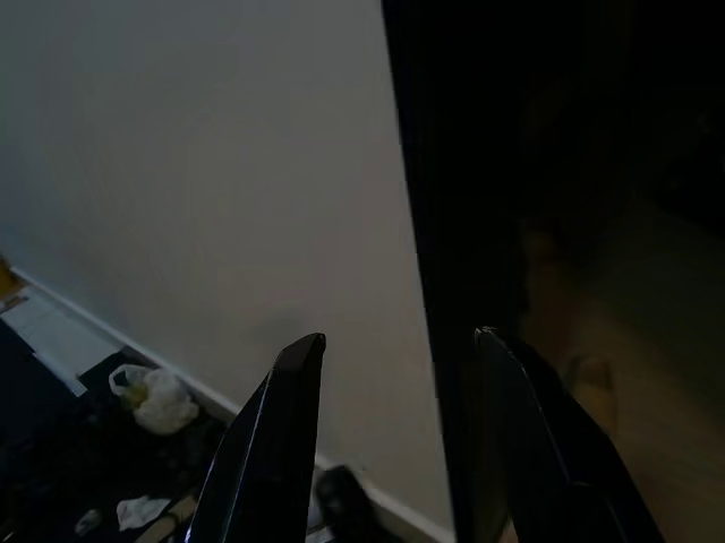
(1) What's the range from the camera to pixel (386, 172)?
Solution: 362 mm.
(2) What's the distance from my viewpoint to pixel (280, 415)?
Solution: 80 mm.
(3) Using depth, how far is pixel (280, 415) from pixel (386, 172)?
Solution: 303 mm.
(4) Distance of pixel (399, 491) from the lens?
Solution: 727 mm.
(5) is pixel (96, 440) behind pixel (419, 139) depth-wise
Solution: Yep.
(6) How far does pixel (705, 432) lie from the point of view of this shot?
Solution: 860 mm.
